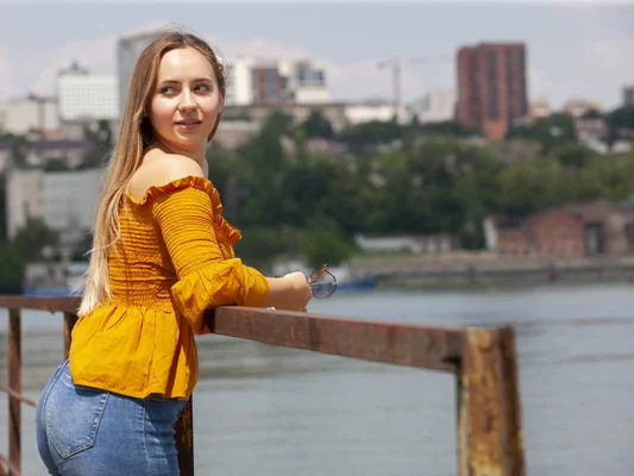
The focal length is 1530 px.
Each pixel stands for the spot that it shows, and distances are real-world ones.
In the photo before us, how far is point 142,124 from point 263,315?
411 mm

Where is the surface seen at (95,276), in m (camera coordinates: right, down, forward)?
(-0.29, 0.05, 1.99)

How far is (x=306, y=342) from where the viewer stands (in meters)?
1.65

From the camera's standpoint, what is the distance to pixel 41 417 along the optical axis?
76.2 inches

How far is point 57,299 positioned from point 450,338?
5.58 ft

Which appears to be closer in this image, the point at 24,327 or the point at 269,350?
the point at 269,350

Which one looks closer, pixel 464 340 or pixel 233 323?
pixel 464 340

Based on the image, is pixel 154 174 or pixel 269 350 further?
pixel 269 350

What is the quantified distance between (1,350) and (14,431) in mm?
30332

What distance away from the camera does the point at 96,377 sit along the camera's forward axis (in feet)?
6.18

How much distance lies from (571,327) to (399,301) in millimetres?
28513

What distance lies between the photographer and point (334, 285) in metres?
2.22

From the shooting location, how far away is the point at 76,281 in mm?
2300

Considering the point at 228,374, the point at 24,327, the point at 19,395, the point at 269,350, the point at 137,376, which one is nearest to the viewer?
the point at 137,376

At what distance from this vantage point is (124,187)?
196 centimetres

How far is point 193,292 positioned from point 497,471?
680 mm

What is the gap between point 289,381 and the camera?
27207 millimetres

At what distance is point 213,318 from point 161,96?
12.4 inches

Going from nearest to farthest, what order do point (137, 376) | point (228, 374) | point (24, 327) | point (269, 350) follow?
point (137, 376)
point (228, 374)
point (269, 350)
point (24, 327)

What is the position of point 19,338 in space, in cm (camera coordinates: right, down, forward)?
(-84, 28, 431)

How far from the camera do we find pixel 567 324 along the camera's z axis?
47.8m

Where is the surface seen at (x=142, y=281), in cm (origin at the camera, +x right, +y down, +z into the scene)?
(-22, 6, 195)

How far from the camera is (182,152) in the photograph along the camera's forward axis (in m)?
2.06
